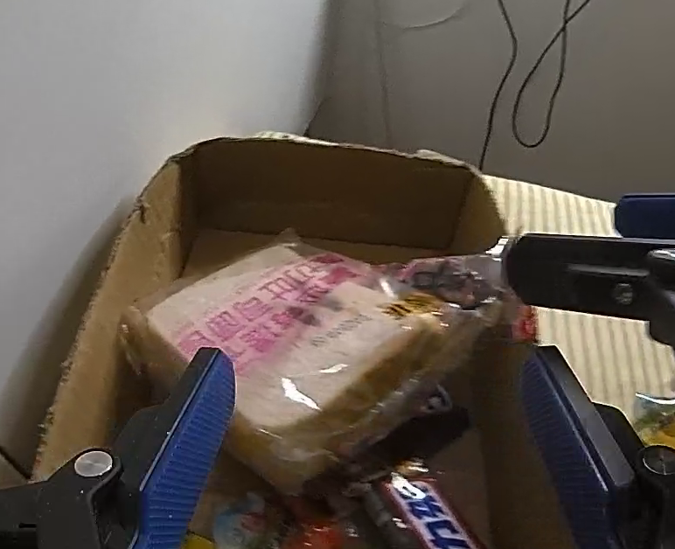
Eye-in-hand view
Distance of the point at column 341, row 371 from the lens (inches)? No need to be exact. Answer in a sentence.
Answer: From the lens, the point at column 341, row 371 is about 7 inches away.
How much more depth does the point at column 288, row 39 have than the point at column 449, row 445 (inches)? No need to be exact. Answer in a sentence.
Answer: Depth-wise, the point at column 288, row 39 exceeds the point at column 449, row 445 by 10 inches.
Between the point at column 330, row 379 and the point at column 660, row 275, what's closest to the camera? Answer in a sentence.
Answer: In this photo, of the point at column 330, row 379 and the point at column 660, row 275, the one closer to the camera is the point at column 660, row 275.
